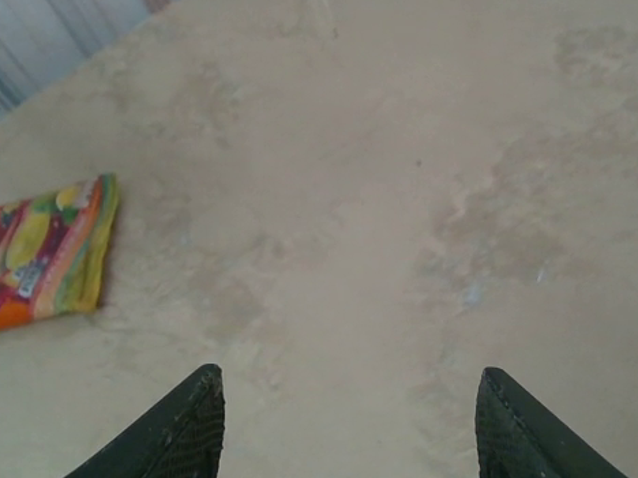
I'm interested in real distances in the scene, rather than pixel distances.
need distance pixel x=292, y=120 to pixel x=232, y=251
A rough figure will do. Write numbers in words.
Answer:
fourteen centimetres
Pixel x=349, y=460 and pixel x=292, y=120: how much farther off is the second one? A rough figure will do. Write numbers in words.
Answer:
eighteen centimetres
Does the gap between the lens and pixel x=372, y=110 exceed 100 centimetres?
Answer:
no
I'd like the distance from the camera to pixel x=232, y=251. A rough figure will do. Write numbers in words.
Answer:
forty centimetres
